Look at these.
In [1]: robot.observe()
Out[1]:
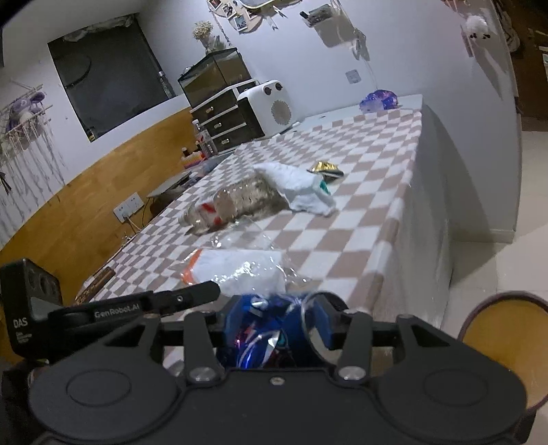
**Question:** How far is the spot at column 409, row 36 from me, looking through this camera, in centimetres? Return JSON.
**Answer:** {"estimate_cm": 64.3}

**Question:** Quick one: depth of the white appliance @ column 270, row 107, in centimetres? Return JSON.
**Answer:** {"estimate_cm": 94.1}

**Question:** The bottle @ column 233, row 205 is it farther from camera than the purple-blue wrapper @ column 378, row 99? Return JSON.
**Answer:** {"estimate": false}

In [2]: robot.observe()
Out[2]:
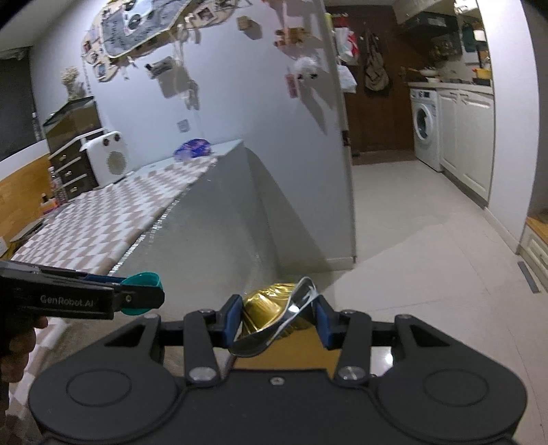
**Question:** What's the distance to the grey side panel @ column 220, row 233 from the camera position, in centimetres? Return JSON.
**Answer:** {"estimate_cm": 66.9}

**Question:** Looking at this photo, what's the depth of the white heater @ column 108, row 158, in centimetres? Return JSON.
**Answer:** {"estimate_cm": 89.7}

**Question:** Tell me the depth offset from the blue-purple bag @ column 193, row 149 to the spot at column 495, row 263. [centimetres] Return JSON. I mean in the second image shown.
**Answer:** {"estimate_cm": 23.0}

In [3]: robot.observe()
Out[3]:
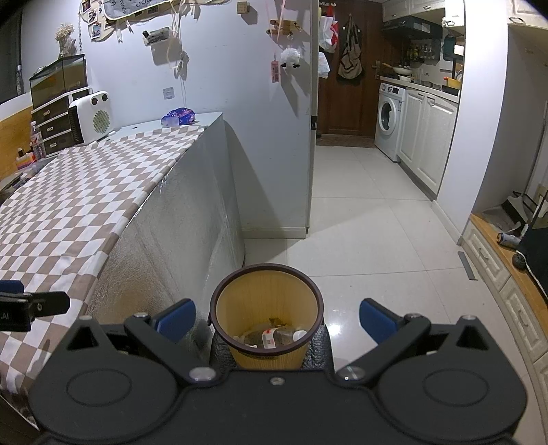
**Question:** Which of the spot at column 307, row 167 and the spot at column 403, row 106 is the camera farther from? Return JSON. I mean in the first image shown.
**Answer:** {"estimate": "spot at column 403, row 106"}

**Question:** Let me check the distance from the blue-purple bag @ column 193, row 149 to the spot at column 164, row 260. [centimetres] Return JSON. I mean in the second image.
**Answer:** {"estimate_cm": 52.9}

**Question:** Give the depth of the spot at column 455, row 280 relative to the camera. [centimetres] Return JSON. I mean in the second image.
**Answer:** {"estimate_cm": 106.8}

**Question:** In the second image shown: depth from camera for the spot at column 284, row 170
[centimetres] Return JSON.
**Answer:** {"estimate_cm": 110.0}

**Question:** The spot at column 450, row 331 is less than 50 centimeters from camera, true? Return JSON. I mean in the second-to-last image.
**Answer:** {"estimate": false}

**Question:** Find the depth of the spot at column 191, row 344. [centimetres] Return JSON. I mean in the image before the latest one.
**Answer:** {"estimate_cm": 7.2}

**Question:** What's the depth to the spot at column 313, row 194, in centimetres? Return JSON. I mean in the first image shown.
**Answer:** {"estimate_cm": 39.3}

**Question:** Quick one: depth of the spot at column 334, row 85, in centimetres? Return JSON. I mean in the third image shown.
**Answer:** {"estimate_cm": 272.3}

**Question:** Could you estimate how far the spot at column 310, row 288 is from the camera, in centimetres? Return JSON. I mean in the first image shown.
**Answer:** {"estimate_cm": 26.0}

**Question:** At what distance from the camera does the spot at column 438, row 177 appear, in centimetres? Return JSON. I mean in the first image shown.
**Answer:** {"estimate_cm": 61.6}

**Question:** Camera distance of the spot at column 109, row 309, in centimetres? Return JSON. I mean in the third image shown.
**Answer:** {"estimate_cm": 29.7}

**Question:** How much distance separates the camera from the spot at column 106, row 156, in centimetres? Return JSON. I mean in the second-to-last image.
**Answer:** {"estimate_cm": 88.4}

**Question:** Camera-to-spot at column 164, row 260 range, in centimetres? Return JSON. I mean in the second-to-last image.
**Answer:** {"estimate_cm": 43.6}

